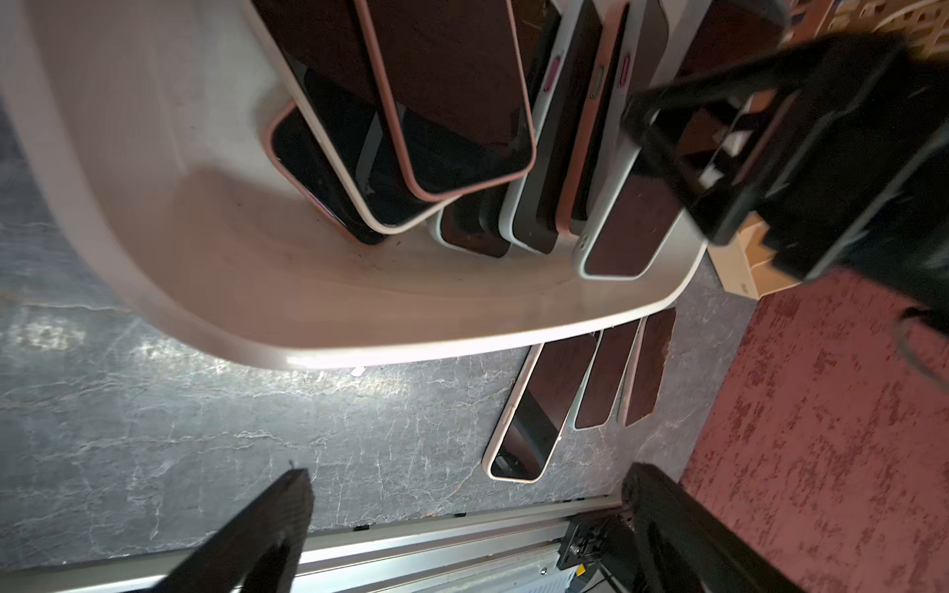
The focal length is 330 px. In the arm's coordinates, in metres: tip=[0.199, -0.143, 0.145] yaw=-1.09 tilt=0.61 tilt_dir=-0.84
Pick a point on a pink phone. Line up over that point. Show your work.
Pink phone: at (443, 46)
Spot straight below the gripper: (346, 320)
Error right in the image: about 0.047 m
Error up in the image: about 0.129 m
Image right, in the arm's axes = (cos(yaw), sin(yaw)) = (cos(-1.09), sin(-1.09)) = (0.462, -0.887)
Image up, in the arm's axes = (-sin(yaw), cos(yaw)) = (0.887, 0.462)
Move = error right * image right + error up * image up = 0.047 * (0.462, -0.887) + 0.129 * (0.887, 0.462) = (0.136, 0.018) m
Target = tip + move = (0.199, -0.143) + (0.136, 0.018) = (0.335, -0.125) m
Length of the move = sqrt(0.136^2 + 0.018^2) = 0.137 m
Lined up to begin with (within 0.02 m)? 0.137 >= 0.02, so no
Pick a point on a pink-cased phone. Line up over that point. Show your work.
Pink-cased phone: at (433, 196)
Spot straight below the gripper: (346, 320)
Error right in the image: about 0.036 m
Error up in the image: about 0.068 m
Image right, in the arm's axes = (cos(yaw), sin(yaw)) = (cos(-1.09), sin(-1.09)) = (0.462, -0.887)
Image up, in the arm's axes = (-sin(yaw), cos(yaw)) = (0.887, 0.462)
Move = error right * image right + error up * image up = 0.036 * (0.462, -0.887) + 0.068 * (0.887, 0.462) = (0.077, -0.001) m
Target = tip + move = (0.199, -0.143) + (0.077, -0.001) = (0.276, -0.144) m
Length of the move = sqrt(0.077^2 + (-0.001)^2) = 0.077 m
Lined up to begin with (within 0.02 m)? 0.077 >= 0.02, so no
